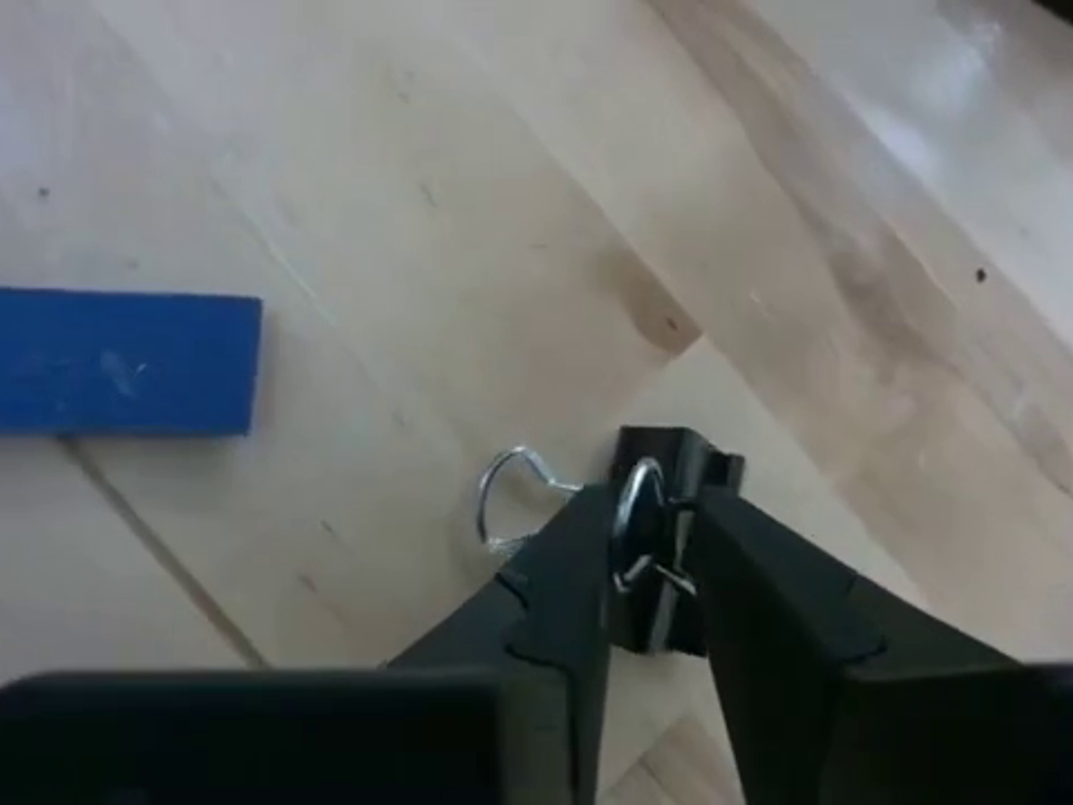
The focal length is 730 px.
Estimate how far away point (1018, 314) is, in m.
0.14
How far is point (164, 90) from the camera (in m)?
0.11
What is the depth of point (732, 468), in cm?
11.9
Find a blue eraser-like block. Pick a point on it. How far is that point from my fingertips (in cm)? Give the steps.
Where the fingertips would meet: at (668, 525), depth ≈ 10.9 cm
Blue eraser-like block: at (16, 361), depth ≈ 9.8 cm
Forward = object depth − fingertip depth = 9.8 − 10.9 = -1.1 cm
Right of the fingertips ≈ -9.0 cm
Down from the fingertips ≈ -2.4 cm
Distance = √(forward² + right² + down²) = √((-1.1)² + (-9.0)² + (-2.4)²) = 9.4 cm
